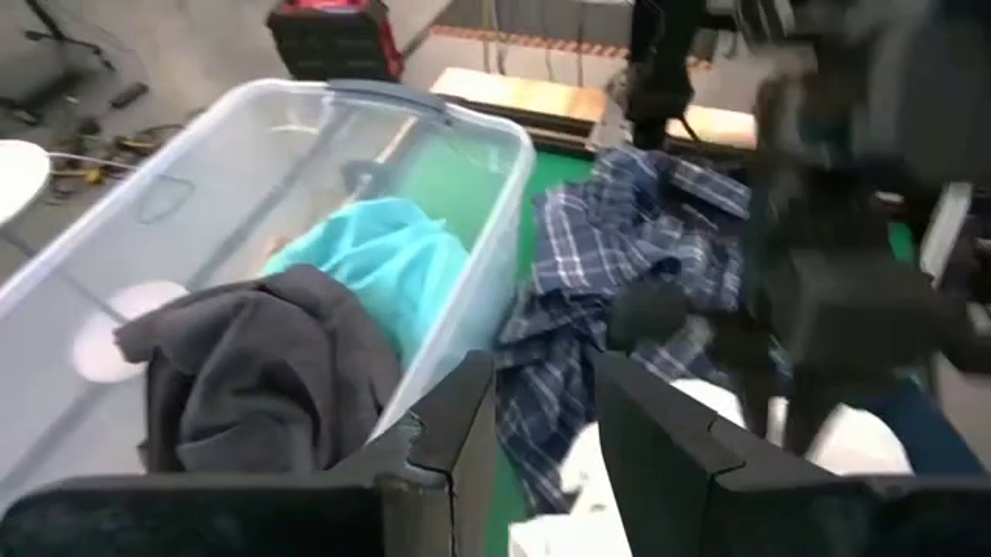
Does the right side of the frame lie nearer to the white garment at x=858, y=447 than the left side does?
a) no
b) yes
-> b)
Sliding the white garment at x=858, y=447 straight sideways out of the frame, which way is the longer trip, left or right?
a) right
b) left
-> b)
